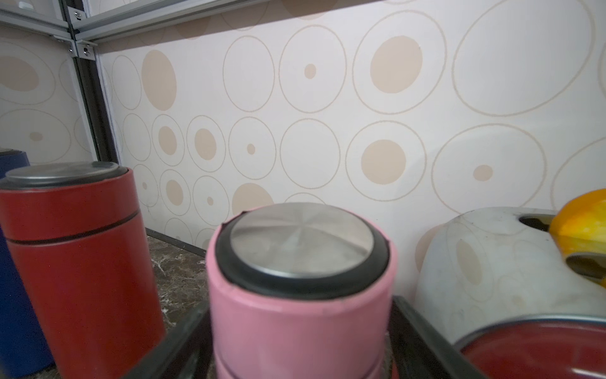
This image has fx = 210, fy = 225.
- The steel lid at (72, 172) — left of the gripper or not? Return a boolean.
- True
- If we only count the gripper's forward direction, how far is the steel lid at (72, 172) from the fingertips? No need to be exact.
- Around 5 centimeters
